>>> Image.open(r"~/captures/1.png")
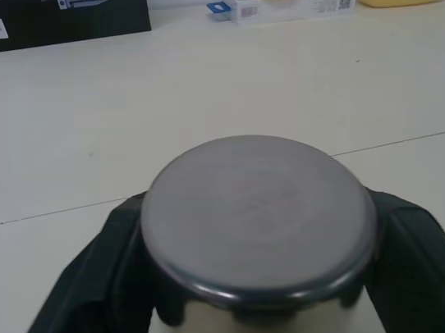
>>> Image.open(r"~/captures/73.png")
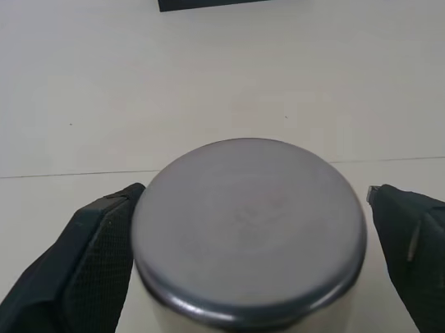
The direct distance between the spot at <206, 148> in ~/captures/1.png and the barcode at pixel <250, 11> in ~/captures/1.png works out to 16 inches.
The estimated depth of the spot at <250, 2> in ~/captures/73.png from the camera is 16 inches.
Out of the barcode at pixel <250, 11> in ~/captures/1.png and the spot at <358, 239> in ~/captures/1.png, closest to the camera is the spot at <358, 239> in ~/captures/1.png.
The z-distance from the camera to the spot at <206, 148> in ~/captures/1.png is 3 inches.
